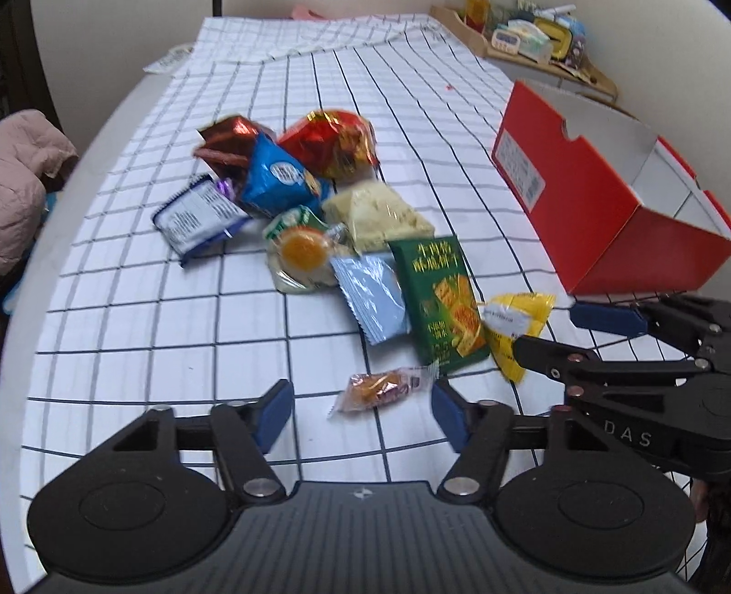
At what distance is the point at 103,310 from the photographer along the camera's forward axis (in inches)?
8.28

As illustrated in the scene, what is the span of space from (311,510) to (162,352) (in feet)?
0.629

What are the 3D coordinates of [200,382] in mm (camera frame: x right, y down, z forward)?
(-101, 49, 193)

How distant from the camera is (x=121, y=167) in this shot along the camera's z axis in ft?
1.027

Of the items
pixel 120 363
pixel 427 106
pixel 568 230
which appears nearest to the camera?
pixel 120 363

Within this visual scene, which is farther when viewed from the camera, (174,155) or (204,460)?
(174,155)

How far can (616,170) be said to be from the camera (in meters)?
0.378

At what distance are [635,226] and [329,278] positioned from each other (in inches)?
8.91

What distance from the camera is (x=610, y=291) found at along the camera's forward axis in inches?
10.26

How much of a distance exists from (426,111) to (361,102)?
0.306 ft

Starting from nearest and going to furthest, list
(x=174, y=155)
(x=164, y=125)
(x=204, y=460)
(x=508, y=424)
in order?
(x=508, y=424) < (x=204, y=460) < (x=174, y=155) < (x=164, y=125)

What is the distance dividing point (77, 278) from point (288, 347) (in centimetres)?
21.0

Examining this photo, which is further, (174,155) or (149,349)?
(174,155)

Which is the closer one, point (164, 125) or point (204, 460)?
point (204, 460)

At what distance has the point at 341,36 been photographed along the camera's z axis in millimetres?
633

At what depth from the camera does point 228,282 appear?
0.236 meters

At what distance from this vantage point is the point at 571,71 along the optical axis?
2.437 ft

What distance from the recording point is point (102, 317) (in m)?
0.207

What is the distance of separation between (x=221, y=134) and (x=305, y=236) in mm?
153

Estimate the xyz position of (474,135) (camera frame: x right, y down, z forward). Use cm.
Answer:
(15.0, -22.6, 39.9)

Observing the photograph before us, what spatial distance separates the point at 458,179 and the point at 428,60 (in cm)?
48.6

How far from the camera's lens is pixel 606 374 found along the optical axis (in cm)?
11.3

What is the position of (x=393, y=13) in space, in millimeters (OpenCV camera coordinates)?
(98, -910, 777)
